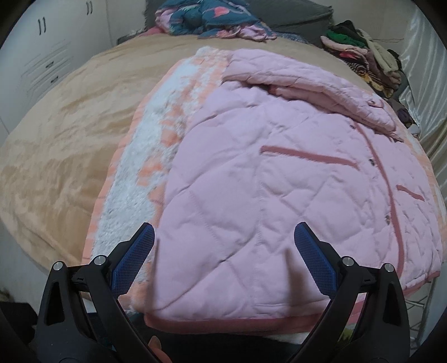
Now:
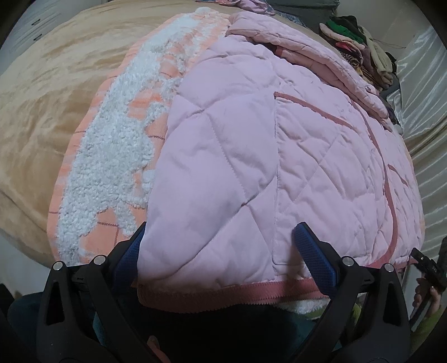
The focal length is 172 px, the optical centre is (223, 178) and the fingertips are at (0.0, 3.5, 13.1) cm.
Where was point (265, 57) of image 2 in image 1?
[257, 103]
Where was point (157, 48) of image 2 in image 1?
[159, 109]
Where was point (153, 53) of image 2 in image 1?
[156, 115]
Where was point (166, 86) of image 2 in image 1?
[166, 155]
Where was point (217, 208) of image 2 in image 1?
[194, 266]
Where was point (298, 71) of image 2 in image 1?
[292, 108]
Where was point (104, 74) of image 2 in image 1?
[115, 142]
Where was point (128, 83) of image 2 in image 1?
[135, 154]
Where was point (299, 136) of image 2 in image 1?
[281, 191]
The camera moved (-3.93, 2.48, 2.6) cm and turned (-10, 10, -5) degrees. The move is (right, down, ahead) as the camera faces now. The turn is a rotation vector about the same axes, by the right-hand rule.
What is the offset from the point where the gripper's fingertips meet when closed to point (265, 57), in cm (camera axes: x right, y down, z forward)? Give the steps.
In image 1: (257, 103)
Lens distortion: too large to triangulate
Estimated depth ≈ 20.4 cm
Right of the camera ≈ 6.2 cm
Down from the camera ≈ -17.8 cm
From the fingertips = (right, down, depth) − fingertips = (6.2, -17.8, 20.4) − (0.0, 3.5, 13.1) = (6.2, -21.3, 7.3) cm
Between the fingers? no
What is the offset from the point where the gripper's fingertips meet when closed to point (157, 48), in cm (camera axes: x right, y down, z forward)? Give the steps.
In image 1: (159, 109)
Lens distortion: too large to triangulate
Estimated depth ≈ 18.2 cm
Right of the camera ≈ -9.5 cm
Down from the camera ≈ -18.7 cm
From the fingertips = (right, down, depth) − fingertips = (-9.5, -18.7, 18.2) − (0.0, 3.5, 13.1) = (-9.5, -22.2, 5.1) cm
Between the fingers? no
